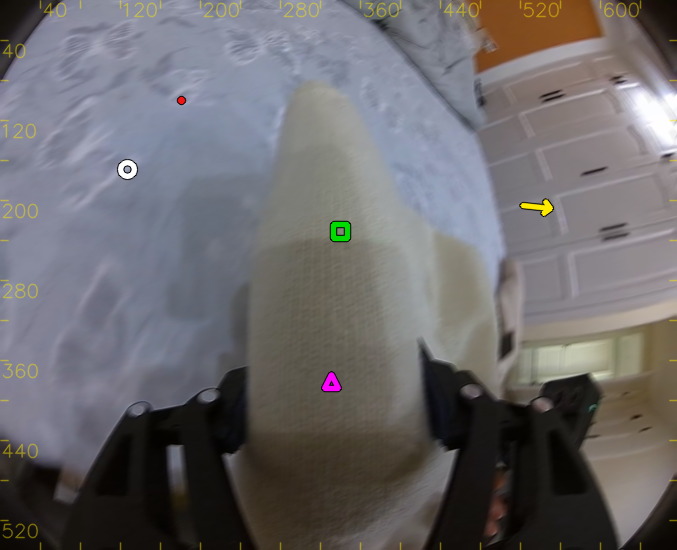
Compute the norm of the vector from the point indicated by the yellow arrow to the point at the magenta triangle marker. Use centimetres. Roughly 194.6 cm in a straight line.
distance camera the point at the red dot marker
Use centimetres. 19.4 cm from the camera.
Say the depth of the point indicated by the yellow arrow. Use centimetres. The camera is 128.6 cm from the point indicated by the yellow arrow.
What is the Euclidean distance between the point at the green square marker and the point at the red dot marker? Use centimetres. Around 25.9 cm, point to point.
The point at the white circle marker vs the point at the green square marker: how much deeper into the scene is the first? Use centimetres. It's 6.3 cm deeper.
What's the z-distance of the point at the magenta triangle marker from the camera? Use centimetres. I'd say 7.5 cm.
